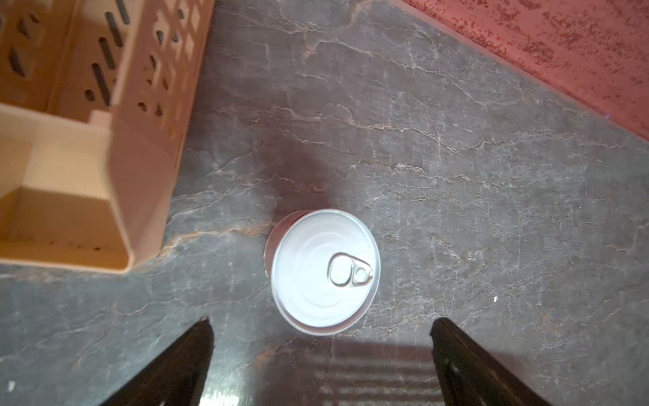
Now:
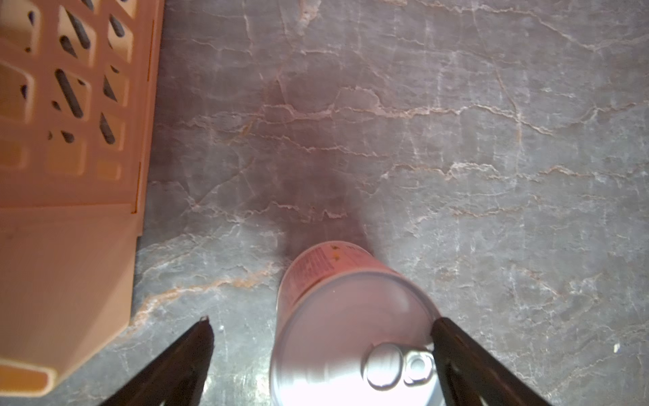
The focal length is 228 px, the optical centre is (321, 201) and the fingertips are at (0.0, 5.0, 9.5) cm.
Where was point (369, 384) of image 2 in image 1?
[331, 281]
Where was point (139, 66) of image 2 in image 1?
[193, 65]
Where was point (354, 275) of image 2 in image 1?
[328, 213]
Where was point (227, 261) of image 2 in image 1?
[239, 213]
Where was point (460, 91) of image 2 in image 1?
[403, 118]
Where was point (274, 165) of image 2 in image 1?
[278, 149]
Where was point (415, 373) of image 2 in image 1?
[359, 277]
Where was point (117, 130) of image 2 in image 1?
[177, 105]
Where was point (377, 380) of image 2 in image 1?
[336, 280]
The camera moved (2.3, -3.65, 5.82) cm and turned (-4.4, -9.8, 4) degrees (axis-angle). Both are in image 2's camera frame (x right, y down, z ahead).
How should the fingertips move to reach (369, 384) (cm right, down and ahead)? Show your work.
Match in image 1: (331, 281)
Lens distortion: small
Corrected for the turn = (331, 281) rotated by (4.4, 9.8, -4) degrees = (375, 261)
Shift in y = 261 − 384 = -123 px
Pixels from centre = 261 − 201 = 60 px
Depth = (focal length × move down − pixels from centre × move ahead) ÷ shift = (228 × (-3.65) − 60 × 5.82) ÷ (-123) = (-832.2 − 349.2) ÷ (-123) = -1181.4 ÷ (-123) = 9.6 cm
Right of the camera ≈ 2.0 cm
Down from the camera ≈ 7.2 cm
From the fingertips = (right, down, depth) − fingertips = (2.0, 7.2, 9.6) − (0.0, 5.0, 9.5) = (2.0, 2.2, 0.1) cm
Would closing now pinch that exact spot? no
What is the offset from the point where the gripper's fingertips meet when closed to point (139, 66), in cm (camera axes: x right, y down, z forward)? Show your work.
Match in image 1: (193, 65)
Lens distortion: small
Corrected for the turn = (193, 65) rotated by (4.4, 9.8, -4) degrees = (227, 60)
Shift in x = 227 − 139 = 88 px
Pixels from centre = 227 − 321 = -94 px
Depth = (focal length × move right − pixels from centre × move ahead) ÷ shift = (228 × 2.3 − (-94) × 5.82) ÷ 88 = (524.4 − (-547.08)) ÷ 88 = 1071.48 ÷ 88 = 12.2 cm
Right of the camera ≈ -9.8 cm
Down from the camera ≈ -6.8 cm
From the fingertips = (right, down, depth) − fingertips = (-9.8, -6.8, 12.2) − (0.0, 5.0, 9.5) = (-9.8, -11.8, 2.7) cm
Would closing now pinch that exact spot? no
